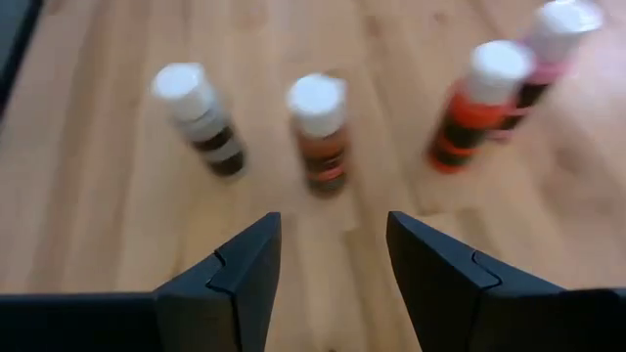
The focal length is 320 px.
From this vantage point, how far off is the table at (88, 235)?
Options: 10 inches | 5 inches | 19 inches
10 inches
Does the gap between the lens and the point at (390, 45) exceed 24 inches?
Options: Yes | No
No
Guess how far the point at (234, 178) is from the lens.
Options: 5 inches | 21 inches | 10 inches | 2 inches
10 inches
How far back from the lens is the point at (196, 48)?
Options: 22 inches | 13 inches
13 inches
